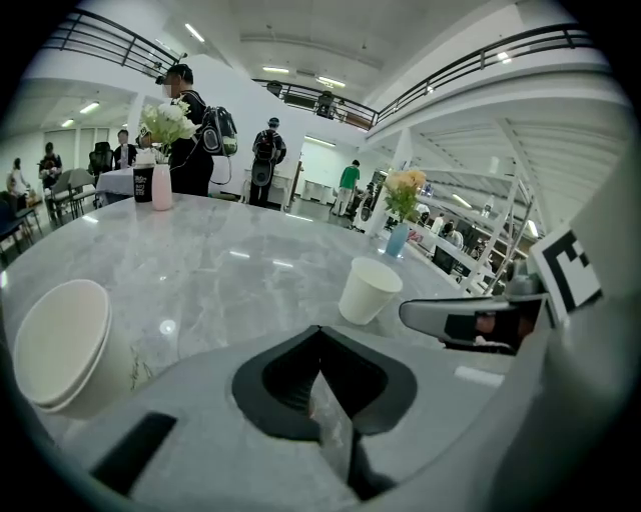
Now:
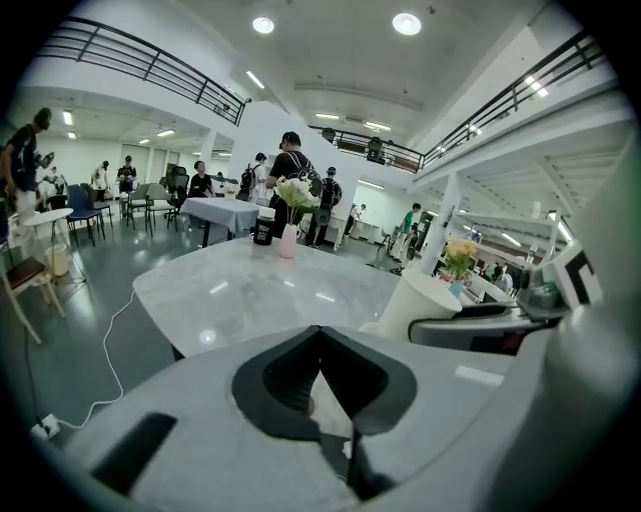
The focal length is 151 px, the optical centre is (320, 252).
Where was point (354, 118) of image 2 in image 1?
[305, 72]
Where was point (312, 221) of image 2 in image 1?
[252, 181]
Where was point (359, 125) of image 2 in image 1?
[310, 80]
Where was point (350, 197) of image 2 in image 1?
[295, 154]
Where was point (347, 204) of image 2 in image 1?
[292, 161]
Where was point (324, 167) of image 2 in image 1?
[265, 119]
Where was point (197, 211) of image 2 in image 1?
[110, 186]
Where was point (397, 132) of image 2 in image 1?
[352, 89]
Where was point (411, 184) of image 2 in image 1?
[363, 142]
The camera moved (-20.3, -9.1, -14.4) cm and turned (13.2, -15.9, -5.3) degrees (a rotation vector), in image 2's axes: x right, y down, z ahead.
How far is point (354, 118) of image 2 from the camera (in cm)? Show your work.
In image 1: (305, 72)
Lens distortion: too large to triangulate
Depth by eye ≈ 534.7 cm
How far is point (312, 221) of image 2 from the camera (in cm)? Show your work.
In image 1: (252, 181)
Lens distortion: too large to triangulate
Depth by eye ≈ 326.4 cm
